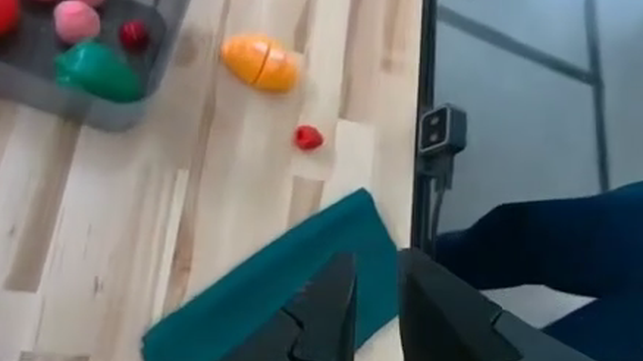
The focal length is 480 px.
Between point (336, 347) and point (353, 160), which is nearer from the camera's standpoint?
point (336, 347)

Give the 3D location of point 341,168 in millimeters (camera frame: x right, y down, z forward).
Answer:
(20, -12, 474)

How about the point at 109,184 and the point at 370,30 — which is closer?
the point at 109,184

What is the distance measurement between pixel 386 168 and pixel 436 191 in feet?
0.188

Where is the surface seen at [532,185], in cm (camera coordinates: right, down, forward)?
(83.6, 2.0, 185.0)

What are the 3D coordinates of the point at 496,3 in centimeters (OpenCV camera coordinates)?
(75.1, -75.6, 201.2)

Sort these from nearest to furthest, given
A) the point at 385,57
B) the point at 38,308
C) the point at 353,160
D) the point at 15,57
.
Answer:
the point at 38,308 < the point at 15,57 < the point at 353,160 < the point at 385,57

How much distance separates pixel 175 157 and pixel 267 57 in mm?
121

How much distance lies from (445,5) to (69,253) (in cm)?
181.8

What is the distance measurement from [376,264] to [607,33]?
2493 millimetres

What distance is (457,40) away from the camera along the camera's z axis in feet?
6.077

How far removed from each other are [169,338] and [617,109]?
2.467 m

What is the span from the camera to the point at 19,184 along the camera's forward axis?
0.357 m

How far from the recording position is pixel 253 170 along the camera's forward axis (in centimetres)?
43.5

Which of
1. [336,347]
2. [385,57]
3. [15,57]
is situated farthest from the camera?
[385,57]

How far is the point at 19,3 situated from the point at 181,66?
0.128 m

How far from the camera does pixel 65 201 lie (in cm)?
36.6

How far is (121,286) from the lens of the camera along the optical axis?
0.367m

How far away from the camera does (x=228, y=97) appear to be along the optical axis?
44.2 cm

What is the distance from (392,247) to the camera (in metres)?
0.461

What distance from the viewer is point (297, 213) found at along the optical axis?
0.442 m

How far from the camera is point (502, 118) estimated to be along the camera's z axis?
73.17 inches

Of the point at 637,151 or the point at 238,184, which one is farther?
the point at 637,151
